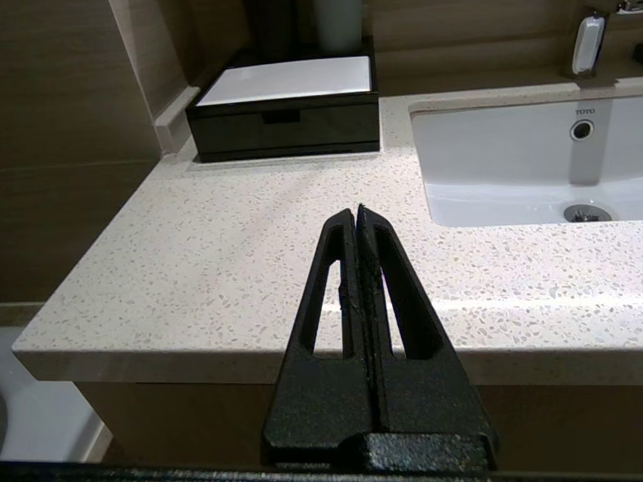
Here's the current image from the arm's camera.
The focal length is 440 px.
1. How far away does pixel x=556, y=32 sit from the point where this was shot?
63.9 centimeters
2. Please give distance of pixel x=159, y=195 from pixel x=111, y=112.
14.2 centimeters
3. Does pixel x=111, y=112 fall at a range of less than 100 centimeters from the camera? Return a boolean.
true
